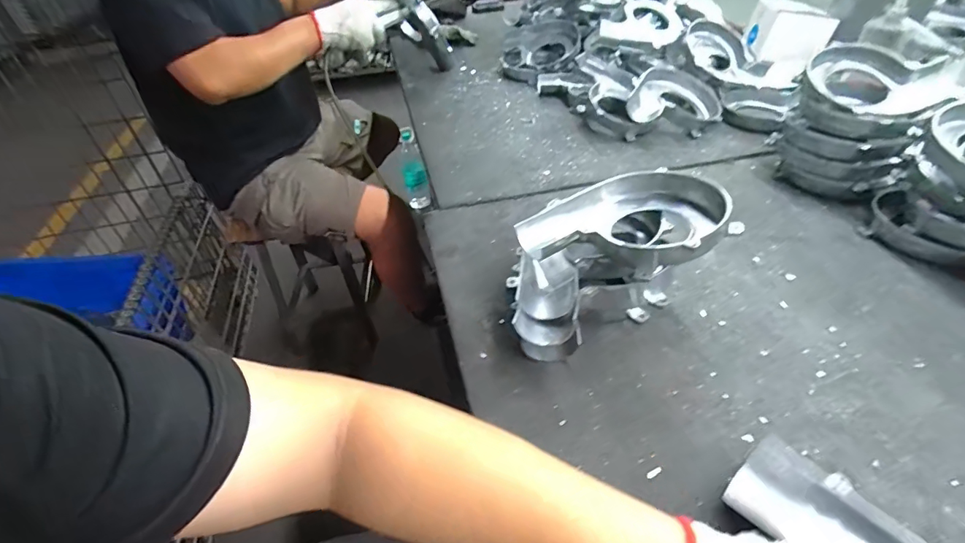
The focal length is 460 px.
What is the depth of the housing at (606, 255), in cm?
50.7
